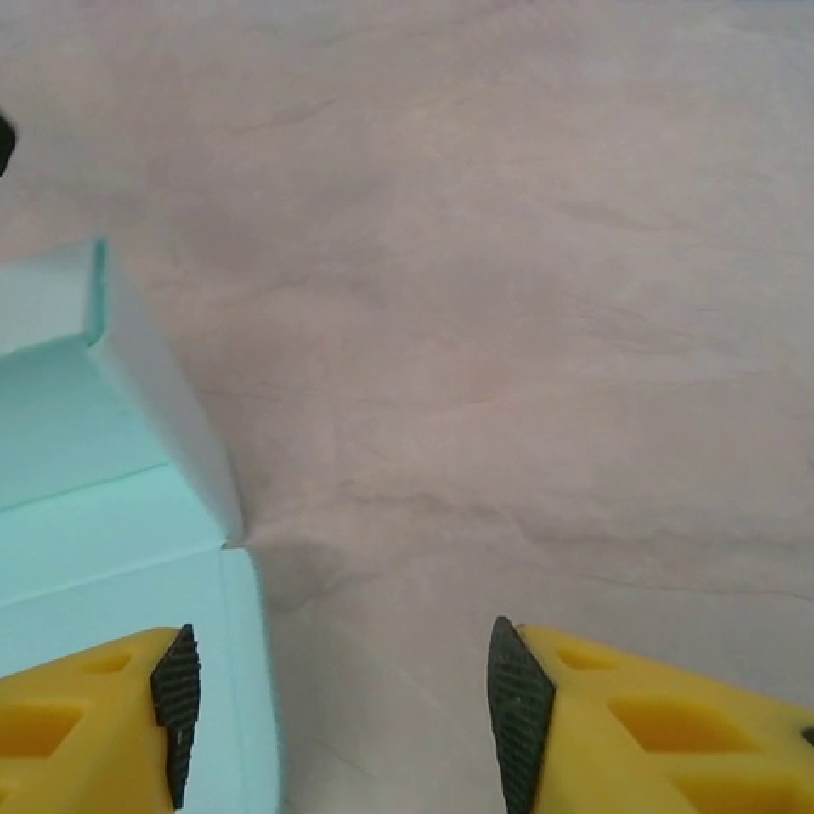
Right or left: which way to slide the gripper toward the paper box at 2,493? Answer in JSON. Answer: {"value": "left"}
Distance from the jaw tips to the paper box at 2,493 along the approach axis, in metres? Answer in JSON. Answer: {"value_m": 0.137}
